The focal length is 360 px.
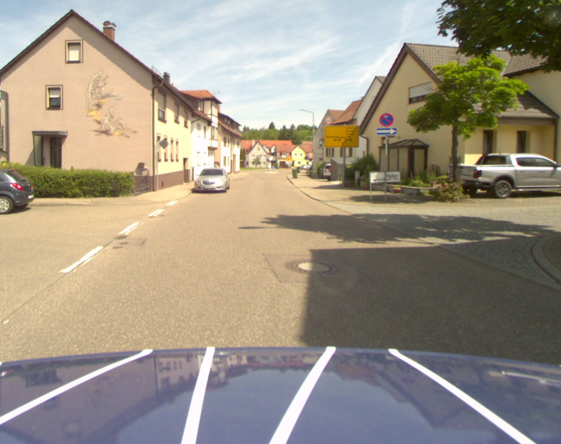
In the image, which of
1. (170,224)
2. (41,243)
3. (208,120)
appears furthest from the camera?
(208,120)

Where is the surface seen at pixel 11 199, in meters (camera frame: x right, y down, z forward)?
(-8.37, -0.61, 9.69)

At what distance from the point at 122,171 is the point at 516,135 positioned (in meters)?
19.9

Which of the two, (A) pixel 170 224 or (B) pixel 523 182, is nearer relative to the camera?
(A) pixel 170 224

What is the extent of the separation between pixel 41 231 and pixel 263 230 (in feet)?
18.4

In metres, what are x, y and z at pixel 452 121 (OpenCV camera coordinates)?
(6.81, -4.22, 15.78)

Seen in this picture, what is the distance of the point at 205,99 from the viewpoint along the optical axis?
3755 cm

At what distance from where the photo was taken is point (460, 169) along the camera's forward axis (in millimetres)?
15654

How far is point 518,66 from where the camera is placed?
2080 centimetres

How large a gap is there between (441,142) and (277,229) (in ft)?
48.7

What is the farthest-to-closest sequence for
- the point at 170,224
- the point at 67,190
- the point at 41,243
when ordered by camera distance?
1. the point at 67,190
2. the point at 170,224
3. the point at 41,243

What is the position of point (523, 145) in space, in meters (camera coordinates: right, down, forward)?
(12.04, -4.11, 20.64)

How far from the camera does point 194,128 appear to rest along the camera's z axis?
32.7 meters

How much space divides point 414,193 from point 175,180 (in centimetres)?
1456

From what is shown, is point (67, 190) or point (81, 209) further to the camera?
point (67, 190)

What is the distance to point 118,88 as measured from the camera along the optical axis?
54.7 feet

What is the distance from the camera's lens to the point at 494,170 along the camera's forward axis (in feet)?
53.3

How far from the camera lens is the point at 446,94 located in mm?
16399

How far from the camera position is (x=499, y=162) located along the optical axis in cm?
1702

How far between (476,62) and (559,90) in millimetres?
7905

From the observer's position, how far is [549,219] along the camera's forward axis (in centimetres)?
1137

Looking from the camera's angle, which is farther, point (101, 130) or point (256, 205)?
point (101, 130)

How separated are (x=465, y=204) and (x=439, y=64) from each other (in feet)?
18.7
